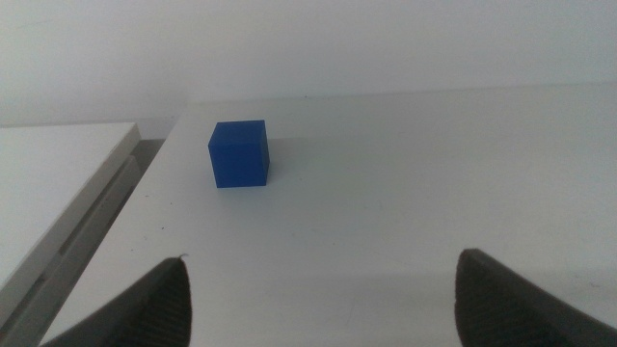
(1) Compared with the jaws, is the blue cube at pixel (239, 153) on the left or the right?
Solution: For the blue cube at pixel (239, 153), it's left.
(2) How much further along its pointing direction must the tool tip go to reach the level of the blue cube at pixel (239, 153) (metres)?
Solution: Roughly 0.290 m ahead of the tips.
